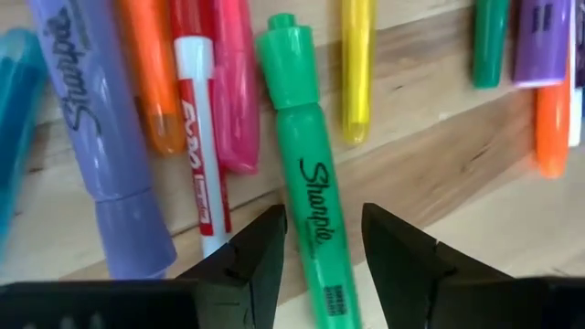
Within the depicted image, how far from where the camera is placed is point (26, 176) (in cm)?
8.3

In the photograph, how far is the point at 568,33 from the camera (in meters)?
0.13

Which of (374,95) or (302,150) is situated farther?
(374,95)

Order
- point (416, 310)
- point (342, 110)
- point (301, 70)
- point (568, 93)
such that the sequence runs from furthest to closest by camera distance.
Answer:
point (568, 93)
point (342, 110)
point (301, 70)
point (416, 310)

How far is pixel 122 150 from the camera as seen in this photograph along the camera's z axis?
0.08 metres

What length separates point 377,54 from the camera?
118mm

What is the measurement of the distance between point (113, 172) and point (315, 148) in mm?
57

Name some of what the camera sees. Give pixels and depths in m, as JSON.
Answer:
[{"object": "green Sharpie marker", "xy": [306, 191], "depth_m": 0.096}]

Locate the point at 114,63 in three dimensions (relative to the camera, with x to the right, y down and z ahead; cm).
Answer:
(-4.8, -2.7, 7.7)

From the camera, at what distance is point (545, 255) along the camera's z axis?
0.17 metres

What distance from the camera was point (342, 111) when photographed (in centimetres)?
11.5

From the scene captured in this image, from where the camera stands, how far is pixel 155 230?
0.279ft

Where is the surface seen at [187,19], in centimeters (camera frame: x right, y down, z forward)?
(-3.2, -4.2, 8.6)

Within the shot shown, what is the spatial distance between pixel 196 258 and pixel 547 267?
190mm

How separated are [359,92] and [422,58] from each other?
0.04 meters

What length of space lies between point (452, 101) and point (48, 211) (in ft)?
0.51

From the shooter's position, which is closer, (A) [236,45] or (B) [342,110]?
(A) [236,45]

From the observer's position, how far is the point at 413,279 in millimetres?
68
